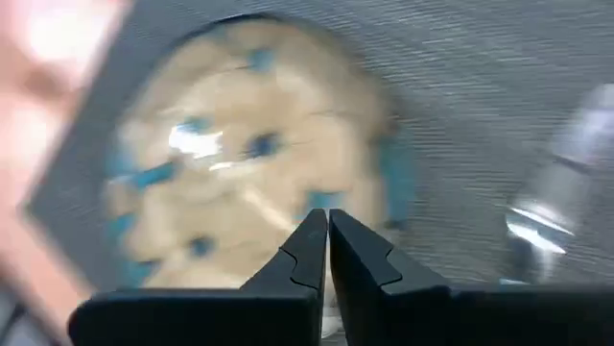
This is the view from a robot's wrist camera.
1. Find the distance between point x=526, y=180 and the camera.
Around 163 millimetres.
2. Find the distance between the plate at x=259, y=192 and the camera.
Around 207 millimetres.
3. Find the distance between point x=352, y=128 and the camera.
Around 186 millimetres.
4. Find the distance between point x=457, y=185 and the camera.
Around 174 millimetres.
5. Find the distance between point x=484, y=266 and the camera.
Around 166 millimetres.
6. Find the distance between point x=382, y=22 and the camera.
Around 198 millimetres.
